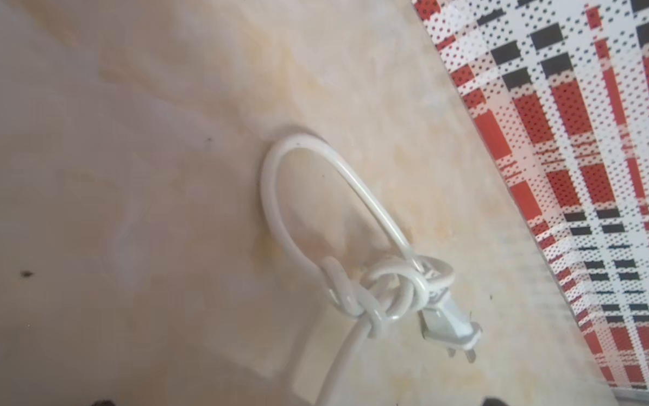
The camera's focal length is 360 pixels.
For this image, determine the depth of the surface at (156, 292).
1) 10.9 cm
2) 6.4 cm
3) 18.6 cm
1
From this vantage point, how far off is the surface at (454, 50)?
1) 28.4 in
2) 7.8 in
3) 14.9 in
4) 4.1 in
3
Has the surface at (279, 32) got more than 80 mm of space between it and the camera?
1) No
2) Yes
2
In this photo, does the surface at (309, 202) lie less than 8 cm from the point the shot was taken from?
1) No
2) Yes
1
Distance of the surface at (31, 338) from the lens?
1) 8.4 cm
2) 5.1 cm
1
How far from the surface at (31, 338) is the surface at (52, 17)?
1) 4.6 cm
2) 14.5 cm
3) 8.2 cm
3
